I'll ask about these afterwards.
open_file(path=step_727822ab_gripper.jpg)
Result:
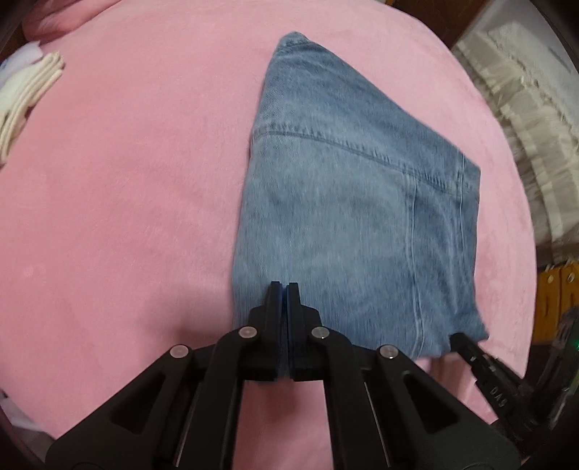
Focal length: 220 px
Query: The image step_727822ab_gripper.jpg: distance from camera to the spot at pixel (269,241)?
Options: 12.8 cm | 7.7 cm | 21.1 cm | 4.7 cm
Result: 12.8 cm
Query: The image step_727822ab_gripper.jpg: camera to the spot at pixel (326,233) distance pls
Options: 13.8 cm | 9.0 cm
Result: 13.8 cm
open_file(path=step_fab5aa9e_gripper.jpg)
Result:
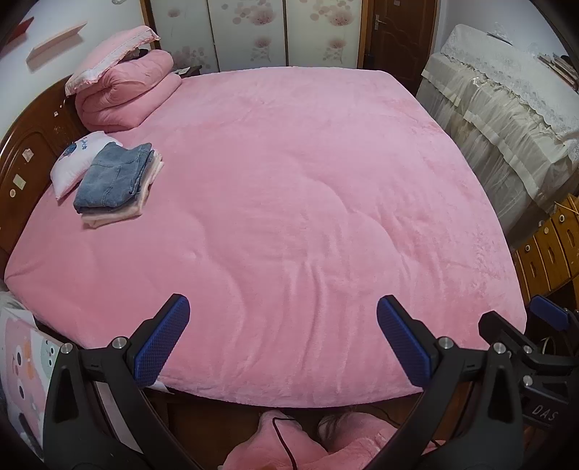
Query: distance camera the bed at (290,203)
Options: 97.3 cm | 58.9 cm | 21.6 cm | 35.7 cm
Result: 58.9 cm
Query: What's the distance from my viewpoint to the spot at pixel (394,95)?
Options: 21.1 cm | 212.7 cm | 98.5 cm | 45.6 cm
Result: 98.5 cm
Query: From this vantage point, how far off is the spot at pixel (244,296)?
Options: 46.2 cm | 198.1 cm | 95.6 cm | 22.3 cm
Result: 46.2 cm
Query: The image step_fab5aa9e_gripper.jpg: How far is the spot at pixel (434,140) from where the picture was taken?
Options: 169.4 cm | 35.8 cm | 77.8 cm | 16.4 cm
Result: 77.8 cm
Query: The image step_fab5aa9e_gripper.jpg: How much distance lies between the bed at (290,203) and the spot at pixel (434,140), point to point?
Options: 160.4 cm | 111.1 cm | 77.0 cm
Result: 77.0 cm
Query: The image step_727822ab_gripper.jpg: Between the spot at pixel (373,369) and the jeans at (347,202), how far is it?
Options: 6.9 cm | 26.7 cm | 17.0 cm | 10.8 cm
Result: 10.8 cm
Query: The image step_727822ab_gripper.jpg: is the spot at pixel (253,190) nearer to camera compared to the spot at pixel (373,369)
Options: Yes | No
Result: No
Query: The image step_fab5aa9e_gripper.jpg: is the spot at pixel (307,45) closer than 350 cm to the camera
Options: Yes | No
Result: Yes
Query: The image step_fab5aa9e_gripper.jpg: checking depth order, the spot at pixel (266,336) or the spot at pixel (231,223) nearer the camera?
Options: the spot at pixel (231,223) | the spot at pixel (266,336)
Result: the spot at pixel (266,336)
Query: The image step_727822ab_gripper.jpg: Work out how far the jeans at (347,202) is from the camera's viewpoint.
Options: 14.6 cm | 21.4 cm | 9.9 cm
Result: 14.6 cm
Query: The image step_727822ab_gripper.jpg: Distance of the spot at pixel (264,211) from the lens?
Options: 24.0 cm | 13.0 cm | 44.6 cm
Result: 13.0 cm
